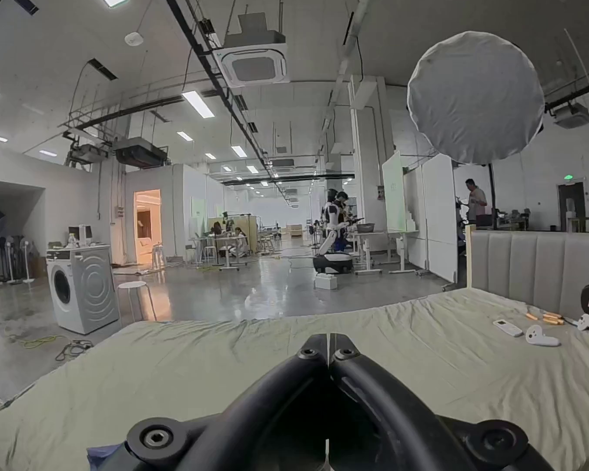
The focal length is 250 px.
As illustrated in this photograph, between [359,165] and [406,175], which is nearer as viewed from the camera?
[406,175]

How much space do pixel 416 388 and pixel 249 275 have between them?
4.60 metres

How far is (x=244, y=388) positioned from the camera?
621 mm

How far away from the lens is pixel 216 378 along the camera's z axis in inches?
26.52

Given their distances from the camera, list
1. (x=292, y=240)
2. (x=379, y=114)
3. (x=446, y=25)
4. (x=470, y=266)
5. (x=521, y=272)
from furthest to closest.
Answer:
(x=292, y=240) → (x=379, y=114) → (x=446, y=25) → (x=470, y=266) → (x=521, y=272)

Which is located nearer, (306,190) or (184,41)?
(184,41)

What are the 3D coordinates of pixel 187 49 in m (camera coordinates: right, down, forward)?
(-2.628, -4.209, 4.353)

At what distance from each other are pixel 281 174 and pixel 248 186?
1.17m

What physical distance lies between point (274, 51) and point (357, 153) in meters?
4.08

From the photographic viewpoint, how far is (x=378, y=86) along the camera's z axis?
6001 millimetres

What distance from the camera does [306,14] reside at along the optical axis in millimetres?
3721

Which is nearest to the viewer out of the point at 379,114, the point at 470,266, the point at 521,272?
the point at 521,272

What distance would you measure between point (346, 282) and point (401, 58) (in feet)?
18.78

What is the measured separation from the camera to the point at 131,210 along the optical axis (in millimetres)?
6714

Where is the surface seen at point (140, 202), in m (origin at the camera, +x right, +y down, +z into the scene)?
(-4.942, -1.010, 6.957)

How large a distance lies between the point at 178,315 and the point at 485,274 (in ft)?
10.04

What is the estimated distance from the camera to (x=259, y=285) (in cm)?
412.4

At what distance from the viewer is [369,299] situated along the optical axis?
109.45 inches

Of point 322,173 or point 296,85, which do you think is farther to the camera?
point 322,173

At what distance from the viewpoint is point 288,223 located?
758.8 cm

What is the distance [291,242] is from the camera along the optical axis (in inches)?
290.47

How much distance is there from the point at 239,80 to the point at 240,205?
4724 millimetres

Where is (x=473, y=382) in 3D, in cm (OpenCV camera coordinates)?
(46.3, 40.5, 46.7)
